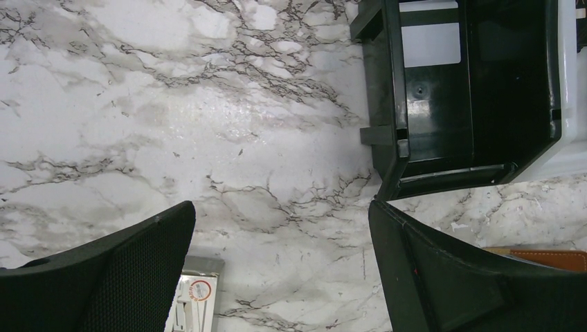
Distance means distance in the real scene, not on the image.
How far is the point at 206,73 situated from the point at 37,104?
0.462 feet

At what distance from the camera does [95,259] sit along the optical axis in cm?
7.7

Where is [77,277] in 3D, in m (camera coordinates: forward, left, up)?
(0.068, 0.050, -0.024)

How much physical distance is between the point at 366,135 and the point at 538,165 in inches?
5.40

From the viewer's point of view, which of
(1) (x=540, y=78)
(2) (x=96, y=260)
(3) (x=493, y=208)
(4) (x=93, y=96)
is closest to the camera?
(2) (x=96, y=260)

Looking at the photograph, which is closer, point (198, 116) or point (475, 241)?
point (198, 116)

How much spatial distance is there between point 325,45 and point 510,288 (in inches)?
9.72

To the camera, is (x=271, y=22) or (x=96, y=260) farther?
(x=271, y=22)

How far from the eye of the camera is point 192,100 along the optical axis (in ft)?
0.845

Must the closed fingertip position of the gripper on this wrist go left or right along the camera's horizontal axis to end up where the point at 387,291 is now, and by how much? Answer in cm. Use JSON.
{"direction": "right", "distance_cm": 4.5}

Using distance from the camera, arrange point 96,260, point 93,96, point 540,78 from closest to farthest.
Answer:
point 96,260
point 540,78
point 93,96

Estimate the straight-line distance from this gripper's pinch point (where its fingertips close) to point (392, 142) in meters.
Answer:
0.095

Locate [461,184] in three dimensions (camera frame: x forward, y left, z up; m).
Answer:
(0.248, -0.137, -0.012)

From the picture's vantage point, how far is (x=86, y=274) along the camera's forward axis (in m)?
0.071

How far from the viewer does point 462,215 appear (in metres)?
0.291

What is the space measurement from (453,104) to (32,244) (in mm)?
395

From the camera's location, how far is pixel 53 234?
25.8 centimetres

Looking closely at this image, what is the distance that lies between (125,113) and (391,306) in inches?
9.81

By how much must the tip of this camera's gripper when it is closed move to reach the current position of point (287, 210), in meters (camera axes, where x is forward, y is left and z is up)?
(0.126, 0.001, -0.019)

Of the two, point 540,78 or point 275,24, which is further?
point 275,24

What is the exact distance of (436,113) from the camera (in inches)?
10.81

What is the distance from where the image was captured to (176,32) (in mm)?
251

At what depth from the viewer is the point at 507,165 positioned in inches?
9.44

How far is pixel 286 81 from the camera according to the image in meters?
0.263

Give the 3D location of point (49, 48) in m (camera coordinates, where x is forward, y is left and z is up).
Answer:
(0.243, 0.202, 0.099)

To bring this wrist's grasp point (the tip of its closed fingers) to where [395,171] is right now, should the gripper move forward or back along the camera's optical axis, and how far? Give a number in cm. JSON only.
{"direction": "forward", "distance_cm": 6.1}

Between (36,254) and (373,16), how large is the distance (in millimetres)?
337
